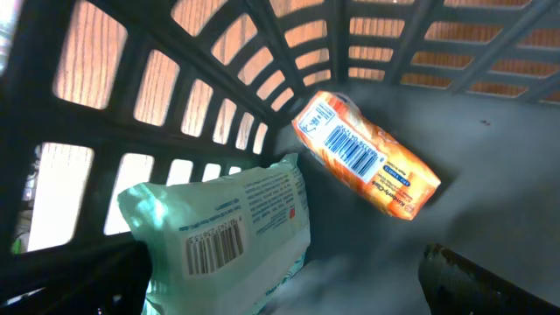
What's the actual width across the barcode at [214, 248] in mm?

about 14 mm

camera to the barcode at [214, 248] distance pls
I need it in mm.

about 100 mm

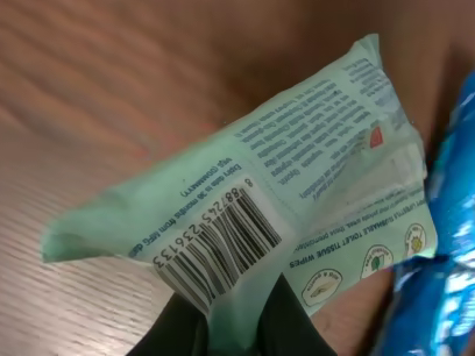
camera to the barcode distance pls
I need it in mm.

about 70 mm

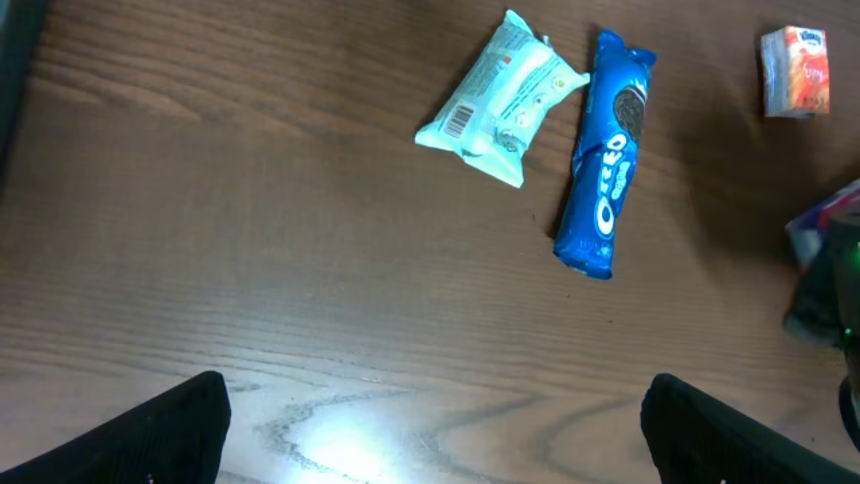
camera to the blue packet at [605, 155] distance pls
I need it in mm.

about 334 mm

